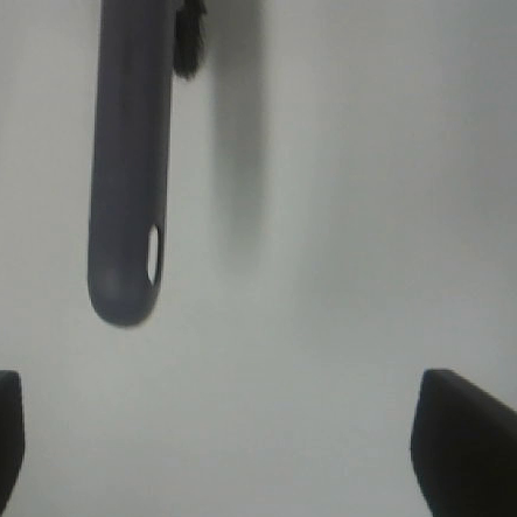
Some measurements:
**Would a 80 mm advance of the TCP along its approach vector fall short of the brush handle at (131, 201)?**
yes

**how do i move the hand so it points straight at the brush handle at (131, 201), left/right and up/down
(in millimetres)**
30 mm to the left, 17 mm up

